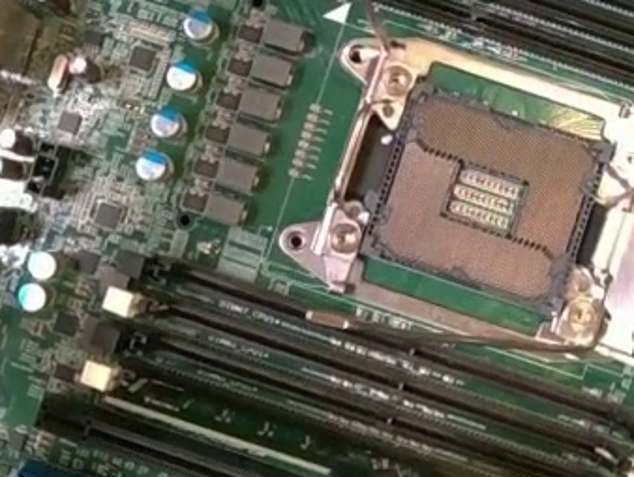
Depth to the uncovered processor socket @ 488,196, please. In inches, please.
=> about 8.3 in
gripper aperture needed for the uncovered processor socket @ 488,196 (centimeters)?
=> about 5.8 cm
